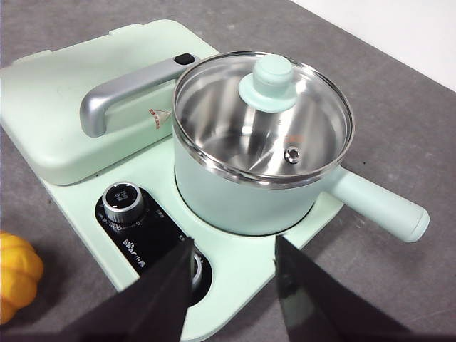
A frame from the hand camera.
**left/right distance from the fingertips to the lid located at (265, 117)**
2.6 centimeters to the right

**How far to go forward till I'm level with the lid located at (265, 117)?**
16.0 centimeters

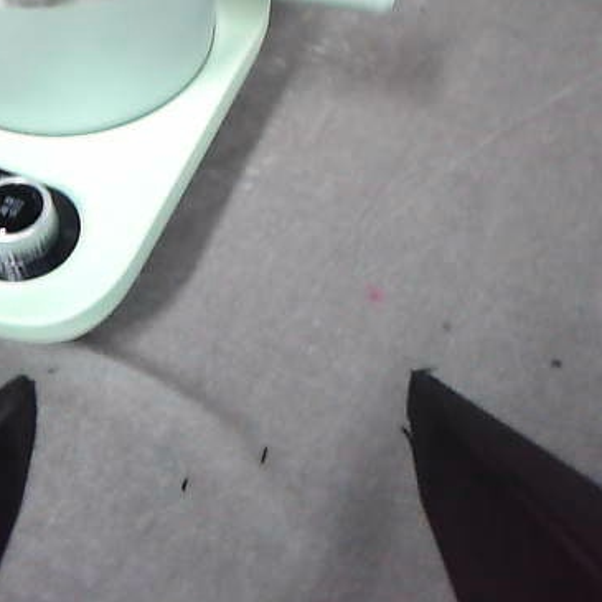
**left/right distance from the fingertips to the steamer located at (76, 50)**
5.9 centimeters to the left

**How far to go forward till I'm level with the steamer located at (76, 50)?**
20.8 centimeters

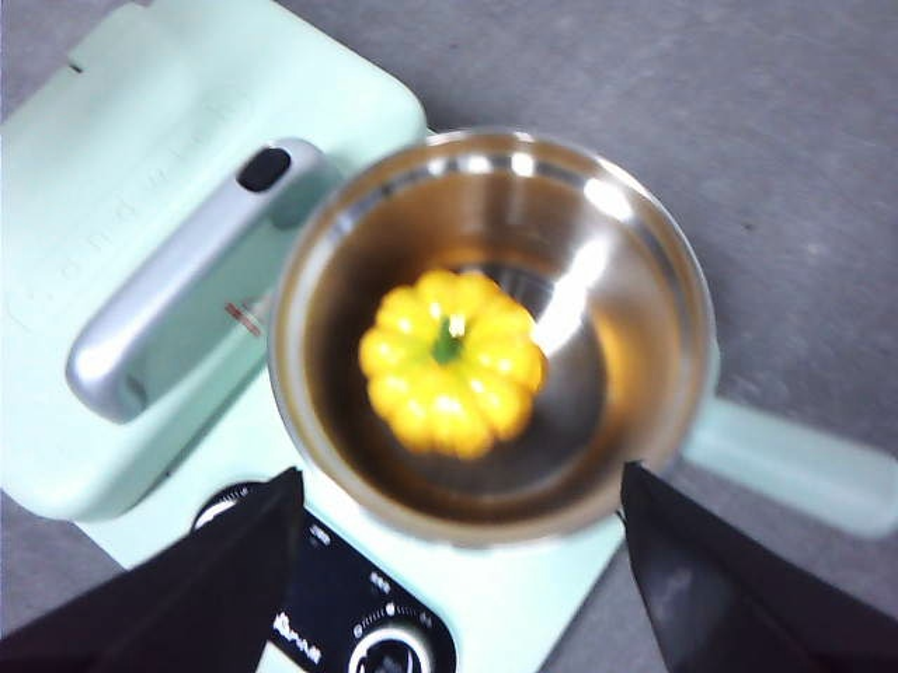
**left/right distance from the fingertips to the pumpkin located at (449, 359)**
0.5 centimeters to the left

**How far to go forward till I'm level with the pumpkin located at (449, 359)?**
12.7 centimeters

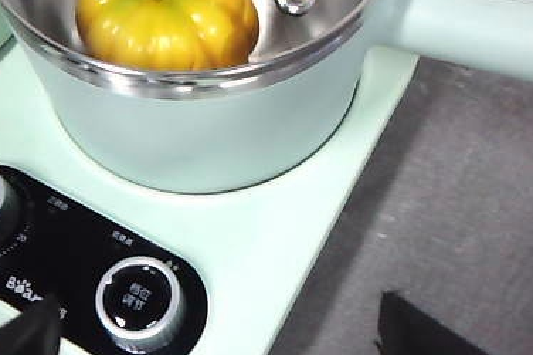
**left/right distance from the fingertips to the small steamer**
0.4 centimeters to the left

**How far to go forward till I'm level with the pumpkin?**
17.1 centimeters

